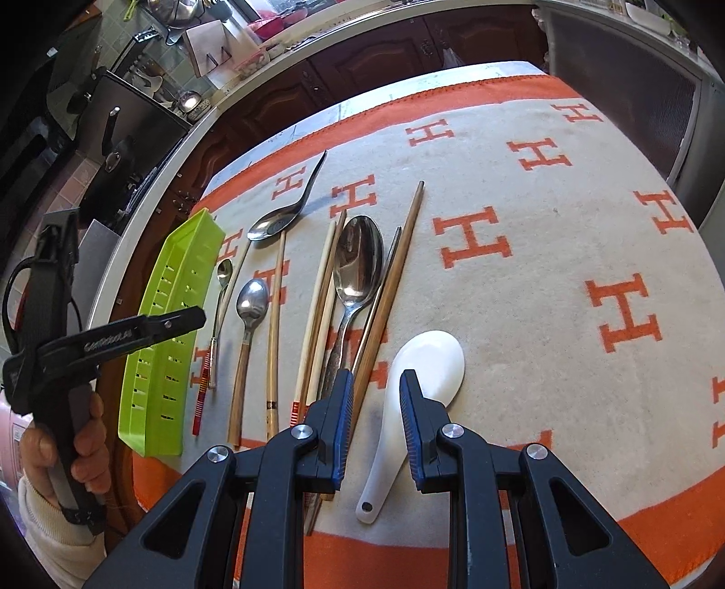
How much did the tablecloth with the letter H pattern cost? The photo can't show what the tablecloth cost, so I can't tell.
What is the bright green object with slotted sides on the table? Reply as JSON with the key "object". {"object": "basket"}
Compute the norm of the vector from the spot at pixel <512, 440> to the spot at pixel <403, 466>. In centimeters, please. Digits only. 6.1
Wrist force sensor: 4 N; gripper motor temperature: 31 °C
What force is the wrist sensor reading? The wrist force sensor reads 4 N.
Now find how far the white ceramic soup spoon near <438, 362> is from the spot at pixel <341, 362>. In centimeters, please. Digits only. 6.5
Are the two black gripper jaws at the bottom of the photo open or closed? The gripper jaws are open, with a gap between them.
